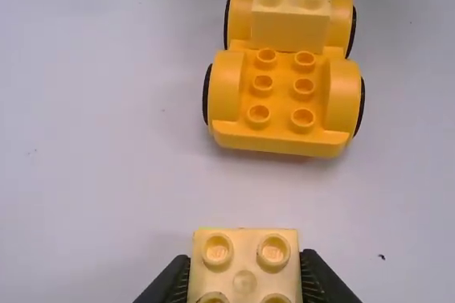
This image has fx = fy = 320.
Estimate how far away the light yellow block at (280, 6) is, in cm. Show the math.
Physical size ≈ 3.2 cm
Edge pixels: (251, 5), (331, 10)
Apparent size = √((331 - 251)² + (10 - 5)²) = 80 px
Distance = focal length · physical size / apparent size = 320 · 3.2 / 80 = 12.8 cm
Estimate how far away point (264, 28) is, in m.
0.13
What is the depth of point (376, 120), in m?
0.14
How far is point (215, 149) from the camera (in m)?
0.14
